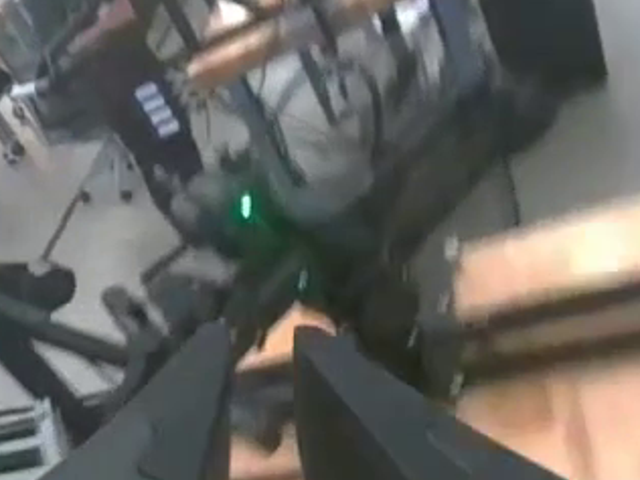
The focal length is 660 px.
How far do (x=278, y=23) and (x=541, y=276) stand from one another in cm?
125.7

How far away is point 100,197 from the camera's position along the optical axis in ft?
11.662

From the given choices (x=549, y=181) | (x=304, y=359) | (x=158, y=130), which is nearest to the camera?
(x=304, y=359)

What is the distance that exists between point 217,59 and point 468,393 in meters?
1.355

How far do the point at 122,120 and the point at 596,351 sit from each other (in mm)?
1649

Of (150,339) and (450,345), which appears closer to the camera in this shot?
(150,339)

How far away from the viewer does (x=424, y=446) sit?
0.235ft

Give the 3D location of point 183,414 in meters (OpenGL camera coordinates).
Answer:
(-0.016, -0.020, -0.074)

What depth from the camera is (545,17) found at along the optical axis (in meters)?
2.505

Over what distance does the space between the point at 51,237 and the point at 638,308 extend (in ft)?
10.373

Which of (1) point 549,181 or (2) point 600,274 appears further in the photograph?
(1) point 549,181

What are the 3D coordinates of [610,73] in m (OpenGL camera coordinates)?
(1.023, 0.596, -2.627)

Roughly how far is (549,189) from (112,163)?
253.6 centimetres

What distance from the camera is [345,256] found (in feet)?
1.830

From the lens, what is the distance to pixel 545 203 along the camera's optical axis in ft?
7.178

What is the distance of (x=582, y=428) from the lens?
56.9 centimetres

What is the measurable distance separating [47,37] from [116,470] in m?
2.108

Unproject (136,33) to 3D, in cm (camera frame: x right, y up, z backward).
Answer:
(-52.3, 59.0, -182.9)

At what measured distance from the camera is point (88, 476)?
0.188 feet

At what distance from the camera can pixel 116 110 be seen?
1936mm

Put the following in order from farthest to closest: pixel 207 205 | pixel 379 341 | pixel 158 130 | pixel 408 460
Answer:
pixel 158 130, pixel 379 341, pixel 207 205, pixel 408 460

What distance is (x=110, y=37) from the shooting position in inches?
71.41

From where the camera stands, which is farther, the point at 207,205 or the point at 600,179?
the point at 600,179
